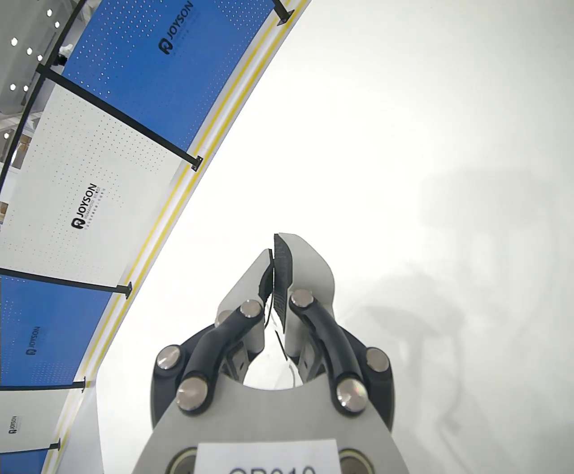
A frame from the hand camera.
The real-world distance between pixel x=243, y=283 and pixel x=200, y=386 is approximately 5 cm.
The estimated distance from pixel x=84, y=246 to pixel x=333, y=145 is 202 cm.
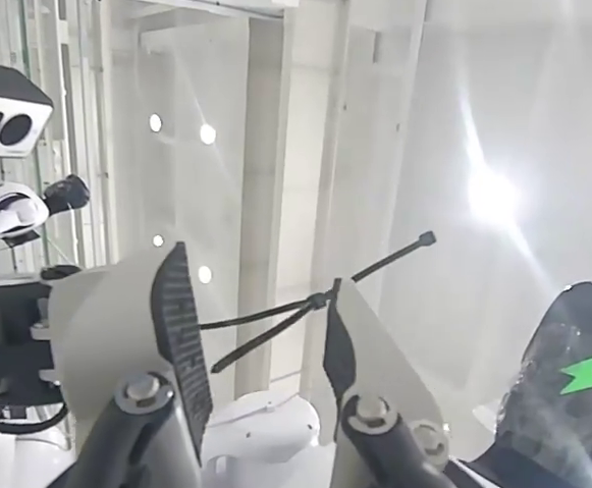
The real-world distance between pixel x=462, y=165 and pixel x=454, y=212 is approximately 37 cm.
The estimated distance from pixel x=331, y=258 to pixel x=127, y=336 is 516 cm.
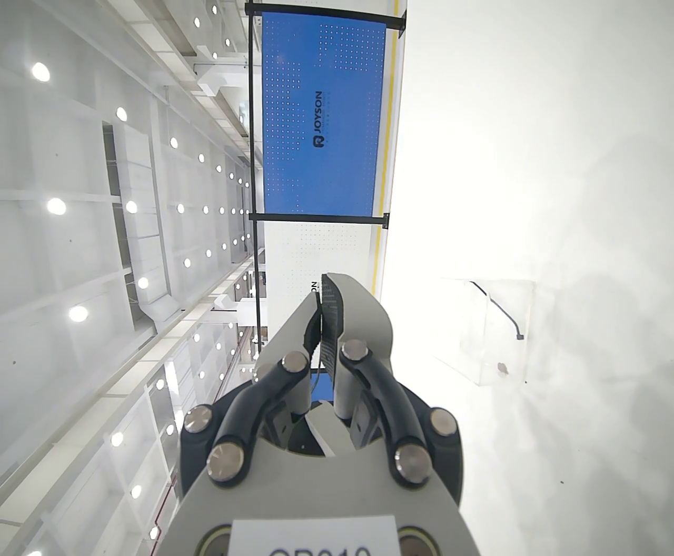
The real-world distance between pixel x=381, y=150 and pixel x=440, y=285 is approximately 196 cm.
The estimated distance from pixel x=145, y=503 to pixel x=240, y=167 is 809 cm.
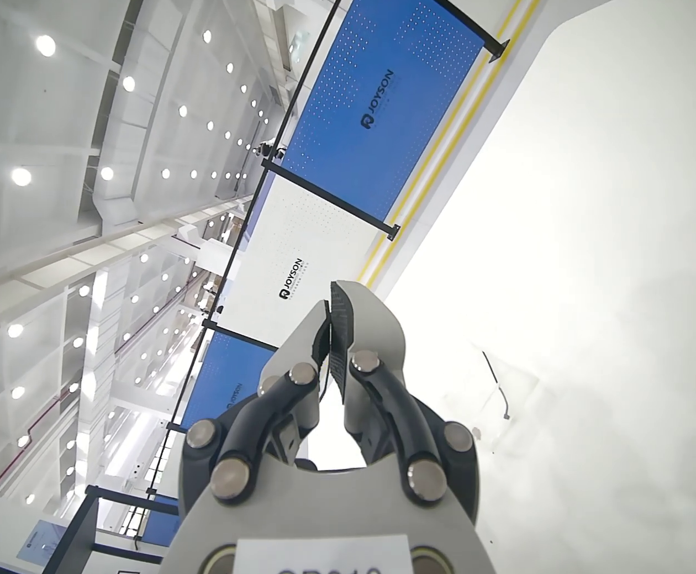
The real-world distance between pixel x=286, y=290 and pixel x=378, y=278 is approximately 71 cm.
The estimated distance from pixel x=448, y=221 to pixel x=59, y=385 is 600 cm.
